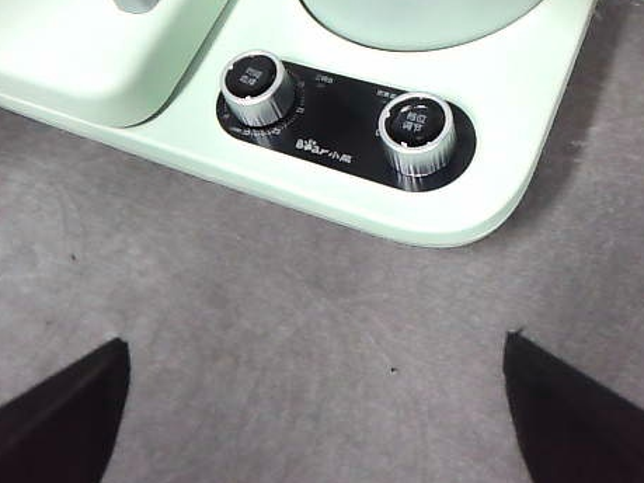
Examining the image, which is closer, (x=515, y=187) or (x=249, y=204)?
(x=515, y=187)

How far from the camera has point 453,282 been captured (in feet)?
1.05

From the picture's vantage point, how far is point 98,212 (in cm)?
38.6

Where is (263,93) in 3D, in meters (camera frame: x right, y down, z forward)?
(-0.028, -0.071, 0.300)

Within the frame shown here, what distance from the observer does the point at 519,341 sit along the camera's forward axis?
0.12 metres

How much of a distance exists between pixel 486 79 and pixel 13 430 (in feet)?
0.87

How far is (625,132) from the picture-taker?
0.33 m

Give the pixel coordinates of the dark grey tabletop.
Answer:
(275, 334)

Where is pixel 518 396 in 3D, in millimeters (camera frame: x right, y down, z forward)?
(35, 28, 115)

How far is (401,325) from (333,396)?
4.9 centimetres

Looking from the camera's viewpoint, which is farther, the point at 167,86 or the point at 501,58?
the point at 167,86

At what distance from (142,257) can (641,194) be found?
0.887 ft

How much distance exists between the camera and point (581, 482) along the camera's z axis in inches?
3.77

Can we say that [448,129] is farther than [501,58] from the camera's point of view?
No

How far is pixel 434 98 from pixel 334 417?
15.7cm

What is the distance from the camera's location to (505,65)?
0.983 ft

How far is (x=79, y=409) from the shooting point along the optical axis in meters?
0.10

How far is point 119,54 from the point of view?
1.022 feet
